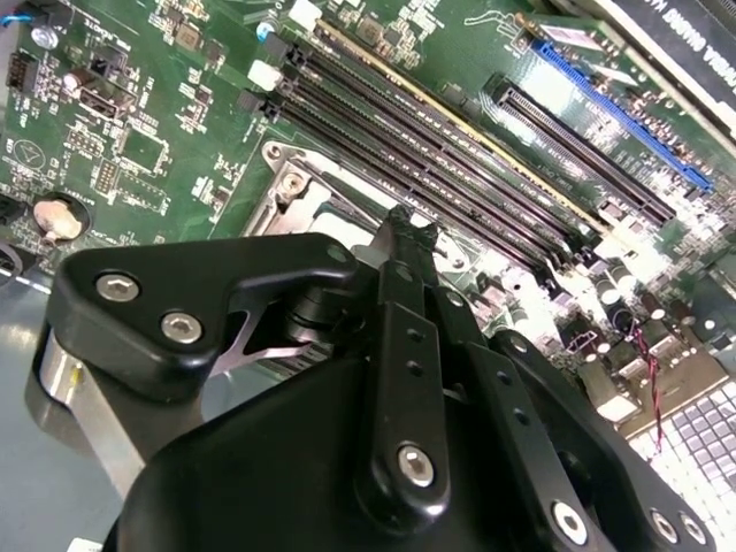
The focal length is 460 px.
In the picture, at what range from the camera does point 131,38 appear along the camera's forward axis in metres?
0.160

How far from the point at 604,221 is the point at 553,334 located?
7.3 cm

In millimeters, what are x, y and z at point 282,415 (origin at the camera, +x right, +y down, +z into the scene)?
(-13, 22, 69)

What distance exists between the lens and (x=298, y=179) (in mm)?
180

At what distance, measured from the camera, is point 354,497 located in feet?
0.204

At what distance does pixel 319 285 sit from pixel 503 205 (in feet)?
0.373

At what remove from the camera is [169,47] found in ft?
0.530

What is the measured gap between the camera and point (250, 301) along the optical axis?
0.094 m

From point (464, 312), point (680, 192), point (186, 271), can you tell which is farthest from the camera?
point (680, 192)

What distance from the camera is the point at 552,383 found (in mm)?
106

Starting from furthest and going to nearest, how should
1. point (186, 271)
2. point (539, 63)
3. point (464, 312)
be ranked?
point (539, 63), point (464, 312), point (186, 271)

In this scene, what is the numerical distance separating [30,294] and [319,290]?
0.181 m

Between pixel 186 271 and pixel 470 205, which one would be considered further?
pixel 470 205

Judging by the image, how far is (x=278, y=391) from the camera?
7.4 cm

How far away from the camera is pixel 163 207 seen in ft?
0.651

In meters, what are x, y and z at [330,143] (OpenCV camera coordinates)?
(-0.014, -0.050, 0.174)

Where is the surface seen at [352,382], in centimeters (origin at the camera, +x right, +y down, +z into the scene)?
(-0.2, 2.0, 8.2)

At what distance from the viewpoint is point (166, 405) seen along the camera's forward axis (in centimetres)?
7.1

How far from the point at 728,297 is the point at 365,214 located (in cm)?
16.5

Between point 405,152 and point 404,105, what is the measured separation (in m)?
0.018

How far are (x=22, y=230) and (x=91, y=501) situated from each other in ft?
0.413

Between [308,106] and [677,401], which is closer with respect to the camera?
[308,106]

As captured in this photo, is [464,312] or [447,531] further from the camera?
[464,312]
